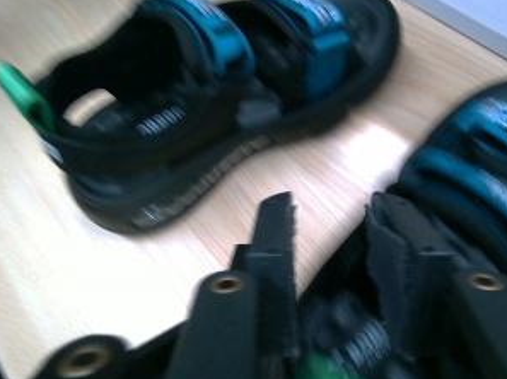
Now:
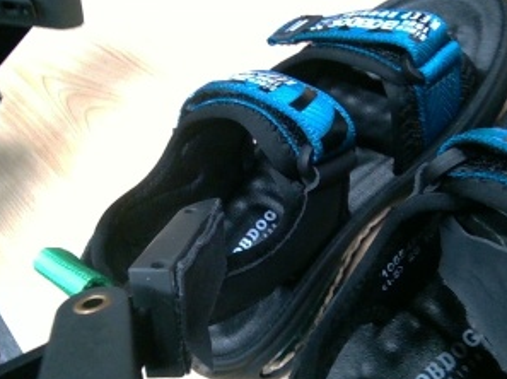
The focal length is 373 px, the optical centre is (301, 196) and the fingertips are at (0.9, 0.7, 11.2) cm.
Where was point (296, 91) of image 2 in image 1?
[220, 22]
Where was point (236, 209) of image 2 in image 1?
[155, 98]
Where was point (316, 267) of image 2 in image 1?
[196, 156]
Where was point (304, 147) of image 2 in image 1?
[213, 63]
